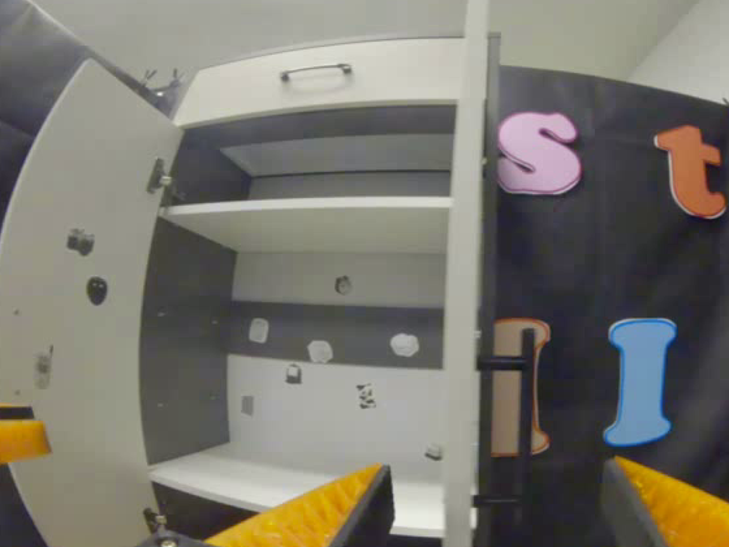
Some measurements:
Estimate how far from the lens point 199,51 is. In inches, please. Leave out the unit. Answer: 83.9
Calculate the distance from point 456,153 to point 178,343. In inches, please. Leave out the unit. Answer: 24.5
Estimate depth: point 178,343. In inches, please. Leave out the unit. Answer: 26.4
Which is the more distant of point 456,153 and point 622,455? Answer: point 622,455
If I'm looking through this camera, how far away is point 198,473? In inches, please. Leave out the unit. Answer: 23.0
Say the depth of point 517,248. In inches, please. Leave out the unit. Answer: 31.1
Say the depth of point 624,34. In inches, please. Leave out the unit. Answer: 64.6
